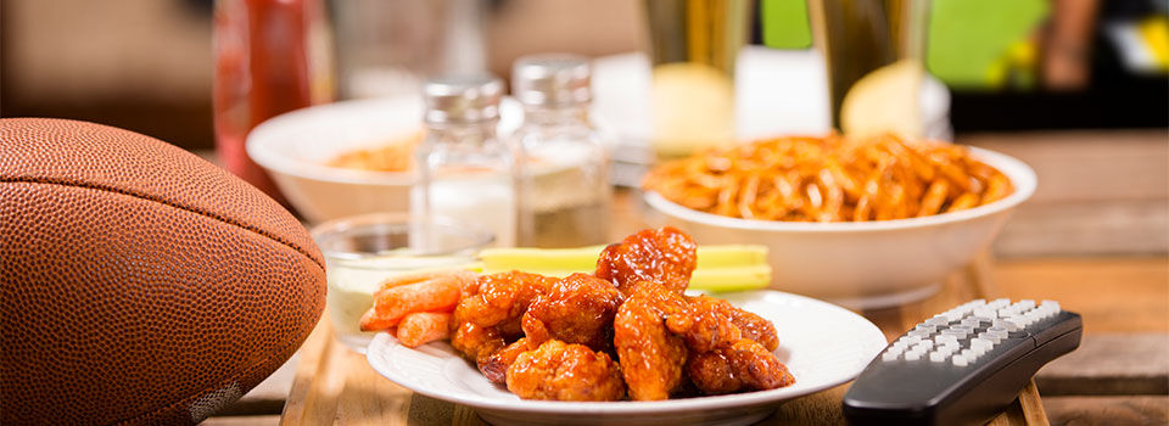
The maximum extent of the white bowl of pretzels @ (837, 212) is roughly 18.4 centimetres.
Of the two objects, the celery stick @ (583, 259) and the white bowl @ (865, 246), the larger is the white bowl.
